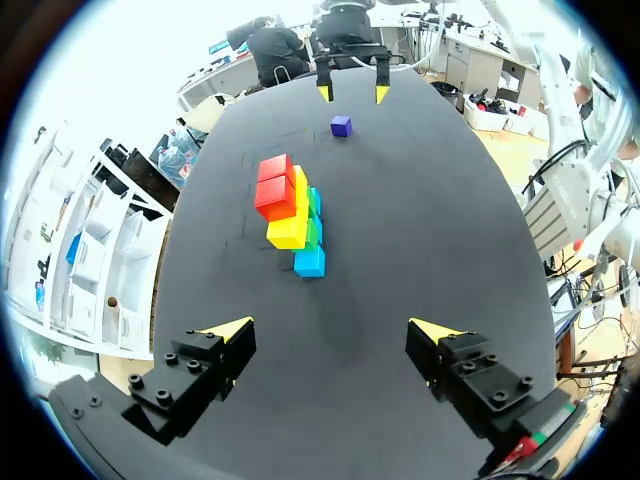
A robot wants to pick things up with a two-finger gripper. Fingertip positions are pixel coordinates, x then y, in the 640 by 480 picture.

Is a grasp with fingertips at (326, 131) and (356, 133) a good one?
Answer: Yes

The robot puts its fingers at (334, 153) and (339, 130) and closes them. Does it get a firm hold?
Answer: No

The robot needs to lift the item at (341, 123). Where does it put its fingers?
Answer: [[330, 129], [355, 130]]

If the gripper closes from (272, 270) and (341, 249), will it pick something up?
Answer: No

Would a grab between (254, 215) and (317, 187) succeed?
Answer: Yes

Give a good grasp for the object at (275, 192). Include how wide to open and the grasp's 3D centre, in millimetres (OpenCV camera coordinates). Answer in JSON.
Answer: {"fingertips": [[256, 213], [314, 188]], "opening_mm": 66, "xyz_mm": [-47, -45, 213]}

